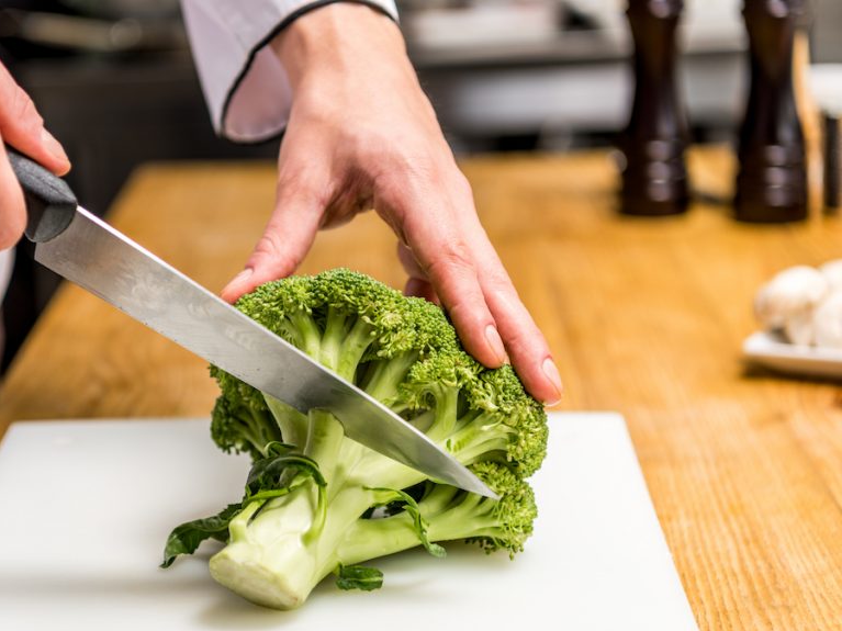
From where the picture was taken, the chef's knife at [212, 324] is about 69.7 cm away.
